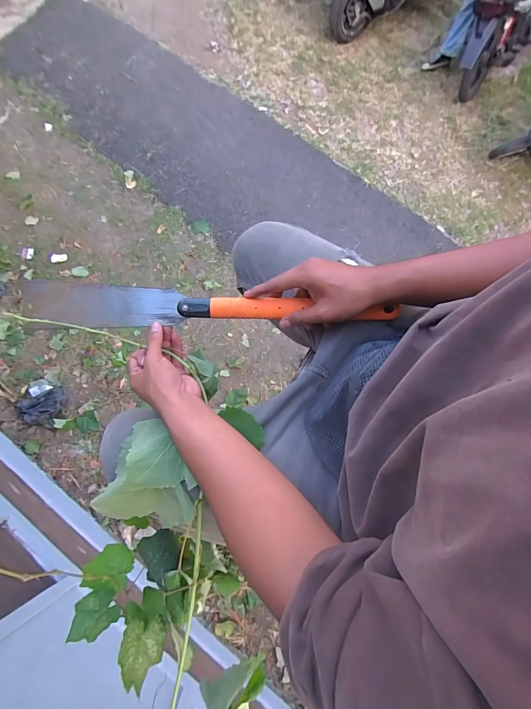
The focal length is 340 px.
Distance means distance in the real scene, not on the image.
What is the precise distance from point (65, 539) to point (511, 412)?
1.928 meters

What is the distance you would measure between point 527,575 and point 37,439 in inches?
99.54

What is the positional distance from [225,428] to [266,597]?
0.181m

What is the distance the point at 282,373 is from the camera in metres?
2.314

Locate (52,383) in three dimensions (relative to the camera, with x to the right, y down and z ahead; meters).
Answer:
(-1.438, 0.186, 2.273)

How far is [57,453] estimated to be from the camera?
6.815ft

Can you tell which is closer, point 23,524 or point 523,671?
point 523,671

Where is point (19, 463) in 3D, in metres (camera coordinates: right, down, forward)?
(-1.429, 0.625, 1.958)

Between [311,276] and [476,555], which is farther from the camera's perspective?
[311,276]

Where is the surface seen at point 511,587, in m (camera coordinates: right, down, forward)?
(0.095, 0.090, 0.139)

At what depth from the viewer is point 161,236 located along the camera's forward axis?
263.9 centimetres

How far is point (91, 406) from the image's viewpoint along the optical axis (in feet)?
7.274

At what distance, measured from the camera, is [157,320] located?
0.504m

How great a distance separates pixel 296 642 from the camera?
0.264 meters

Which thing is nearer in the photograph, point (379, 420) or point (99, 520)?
point (379, 420)

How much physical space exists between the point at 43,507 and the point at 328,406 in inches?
73.75

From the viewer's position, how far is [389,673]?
18.5 cm

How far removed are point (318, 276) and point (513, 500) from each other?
33.1 centimetres

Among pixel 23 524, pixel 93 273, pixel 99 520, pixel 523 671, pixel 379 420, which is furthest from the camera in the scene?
pixel 93 273

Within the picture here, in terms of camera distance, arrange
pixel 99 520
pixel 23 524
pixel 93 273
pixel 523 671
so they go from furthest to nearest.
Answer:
pixel 93 273
pixel 99 520
pixel 23 524
pixel 523 671

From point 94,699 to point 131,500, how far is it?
3.131ft

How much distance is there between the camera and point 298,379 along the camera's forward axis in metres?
0.474

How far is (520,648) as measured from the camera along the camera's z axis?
0.419 ft
